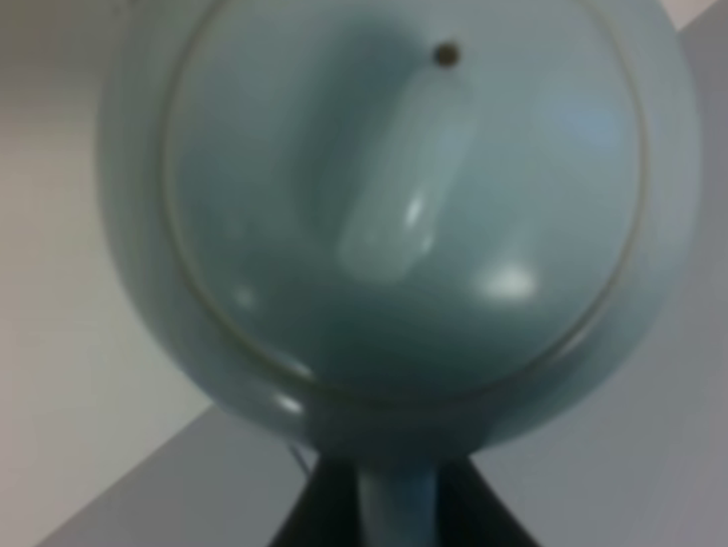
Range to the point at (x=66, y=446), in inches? 14.1 in.
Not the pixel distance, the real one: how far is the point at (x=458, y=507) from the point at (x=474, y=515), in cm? 0.3 cm.
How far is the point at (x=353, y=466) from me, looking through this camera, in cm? 11.2 cm.
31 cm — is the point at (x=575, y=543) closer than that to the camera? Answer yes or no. No.
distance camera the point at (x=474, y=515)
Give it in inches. 3.8 in.
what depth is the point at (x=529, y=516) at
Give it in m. 0.456 m.
